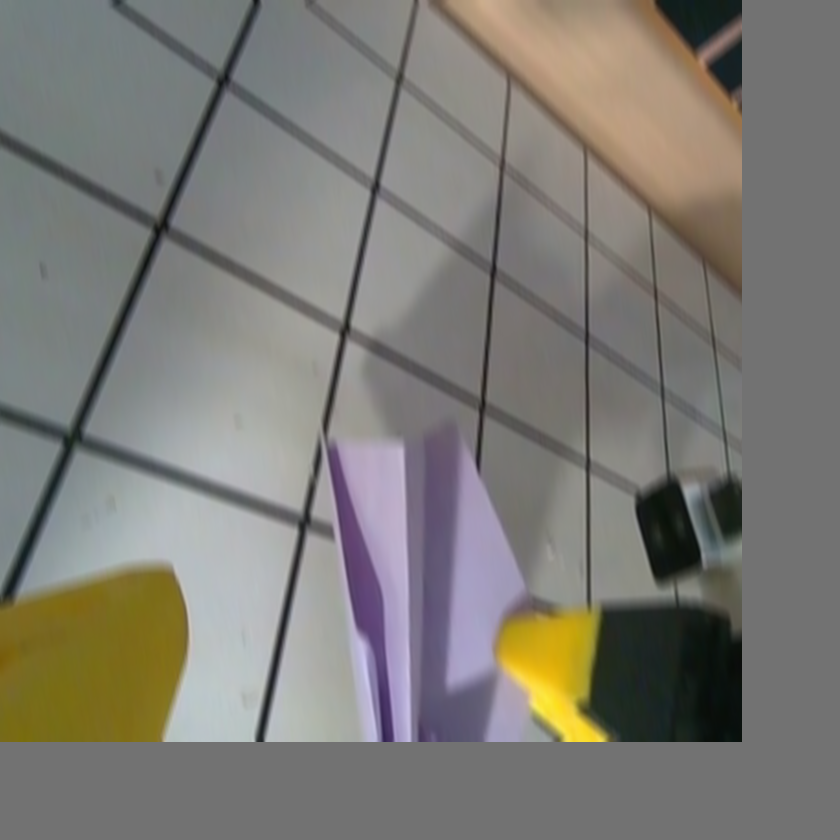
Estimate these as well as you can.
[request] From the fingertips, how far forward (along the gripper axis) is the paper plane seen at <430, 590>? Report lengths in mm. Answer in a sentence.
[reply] The approach depth from the fingertips to the paper plane seen at <430, 590> is about 126 millimetres.
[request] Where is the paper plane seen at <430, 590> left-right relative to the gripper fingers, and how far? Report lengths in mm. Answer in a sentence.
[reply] The lateral offset of the paper plane seen at <430, 590> from the gripper fingertips is 17 millimetres left.
